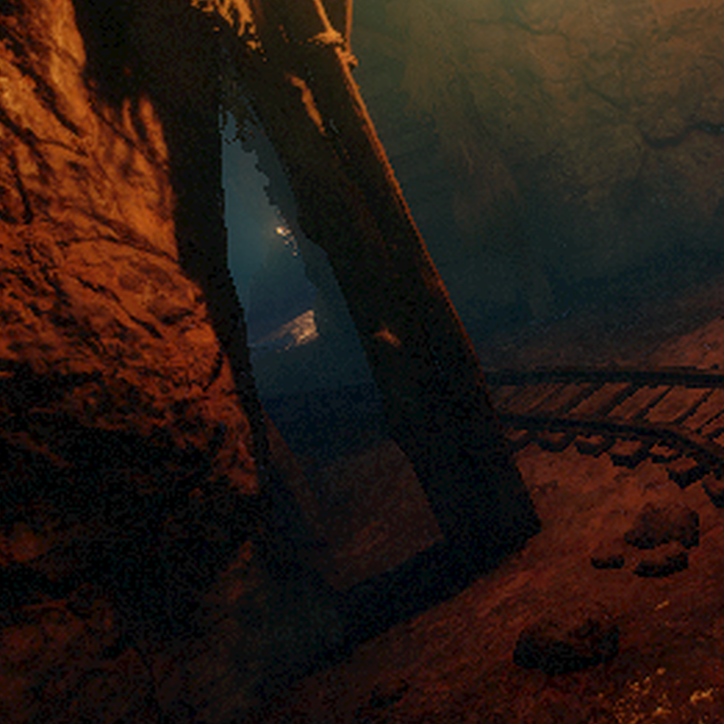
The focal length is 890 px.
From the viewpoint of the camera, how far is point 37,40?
12.7 feet

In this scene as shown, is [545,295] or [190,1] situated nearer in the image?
[190,1]

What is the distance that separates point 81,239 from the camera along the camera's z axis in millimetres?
4029

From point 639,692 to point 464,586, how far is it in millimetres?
1722

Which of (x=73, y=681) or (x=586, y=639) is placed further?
(x=73, y=681)

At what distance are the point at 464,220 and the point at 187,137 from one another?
523 centimetres

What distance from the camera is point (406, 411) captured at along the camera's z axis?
4.99 m

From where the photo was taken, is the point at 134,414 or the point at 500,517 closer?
the point at 134,414

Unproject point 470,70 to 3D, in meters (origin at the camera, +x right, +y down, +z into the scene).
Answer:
(1.12, -2.95, 8.77)

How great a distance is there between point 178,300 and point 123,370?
1.65 ft

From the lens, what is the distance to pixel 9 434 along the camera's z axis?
3.83m

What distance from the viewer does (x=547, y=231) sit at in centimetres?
1007

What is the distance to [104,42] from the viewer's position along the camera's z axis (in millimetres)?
4298

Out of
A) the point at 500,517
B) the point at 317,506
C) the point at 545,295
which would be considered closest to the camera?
the point at 500,517

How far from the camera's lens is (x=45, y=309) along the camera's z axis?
391 centimetres

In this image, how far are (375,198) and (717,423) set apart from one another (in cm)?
251

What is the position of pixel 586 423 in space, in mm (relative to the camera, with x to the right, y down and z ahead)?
(1558, 415, 5951)

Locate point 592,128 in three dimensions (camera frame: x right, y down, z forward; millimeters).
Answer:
(2445, -2474, 8984)

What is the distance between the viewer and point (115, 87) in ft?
14.1

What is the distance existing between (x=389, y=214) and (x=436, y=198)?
17.8 ft

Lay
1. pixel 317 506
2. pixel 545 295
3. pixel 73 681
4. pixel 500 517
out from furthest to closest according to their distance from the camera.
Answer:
pixel 545 295 > pixel 317 506 > pixel 500 517 > pixel 73 681

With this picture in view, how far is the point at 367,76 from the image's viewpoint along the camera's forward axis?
396 inches

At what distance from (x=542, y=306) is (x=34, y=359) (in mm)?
6546
